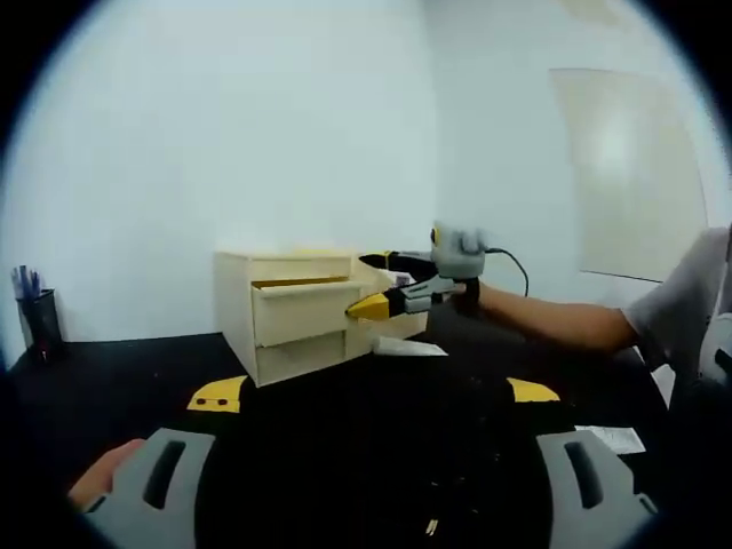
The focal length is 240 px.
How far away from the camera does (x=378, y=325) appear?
365mm

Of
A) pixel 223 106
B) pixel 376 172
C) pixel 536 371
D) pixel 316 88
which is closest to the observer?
pixel 536 371

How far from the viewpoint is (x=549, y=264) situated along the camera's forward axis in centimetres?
61.1

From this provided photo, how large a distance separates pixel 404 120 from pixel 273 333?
0.769 meters

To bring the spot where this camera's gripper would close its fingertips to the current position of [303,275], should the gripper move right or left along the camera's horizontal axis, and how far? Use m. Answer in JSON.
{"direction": "left", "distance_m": 0.072}

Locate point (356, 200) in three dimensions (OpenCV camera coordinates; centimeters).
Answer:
(-3.5, -18.5, 58.7)

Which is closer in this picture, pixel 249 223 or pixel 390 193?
pixel 249 223

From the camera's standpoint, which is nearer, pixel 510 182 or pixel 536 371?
pixel 536 371

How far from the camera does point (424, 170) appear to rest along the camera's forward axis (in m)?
0.794

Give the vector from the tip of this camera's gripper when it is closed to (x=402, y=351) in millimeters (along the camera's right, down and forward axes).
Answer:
(50, 64, 221)

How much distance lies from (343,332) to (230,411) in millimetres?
244

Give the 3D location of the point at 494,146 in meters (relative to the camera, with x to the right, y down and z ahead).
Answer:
(0.445, -0.457, 0.695)

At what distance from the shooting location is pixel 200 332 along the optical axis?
0.353 metres

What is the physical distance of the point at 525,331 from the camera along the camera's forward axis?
0.305 meters

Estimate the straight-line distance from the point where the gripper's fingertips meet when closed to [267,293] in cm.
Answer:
13.6

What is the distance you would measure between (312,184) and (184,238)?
0.291 meters

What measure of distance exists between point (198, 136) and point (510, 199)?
0.869 meters

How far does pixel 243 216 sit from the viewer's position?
392mm

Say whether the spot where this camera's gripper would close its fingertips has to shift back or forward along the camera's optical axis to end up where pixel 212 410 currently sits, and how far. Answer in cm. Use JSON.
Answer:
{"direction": "back", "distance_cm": 5.3}

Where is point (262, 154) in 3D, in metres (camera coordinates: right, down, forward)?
(-0.210, -0.232, 0.395)

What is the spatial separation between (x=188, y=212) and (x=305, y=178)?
25.6cm

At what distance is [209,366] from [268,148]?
0.400 meters

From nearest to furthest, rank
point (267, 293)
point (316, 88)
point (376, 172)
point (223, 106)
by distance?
1. point (267, 293)
2. point (223, 106)
3. point (316, 88)
4. point (376, 172)

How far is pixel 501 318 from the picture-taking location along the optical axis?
0.313 m

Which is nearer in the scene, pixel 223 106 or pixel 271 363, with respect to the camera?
pixel 271 363

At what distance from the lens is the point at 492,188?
0.726 metres

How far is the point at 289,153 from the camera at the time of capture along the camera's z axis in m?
0.438
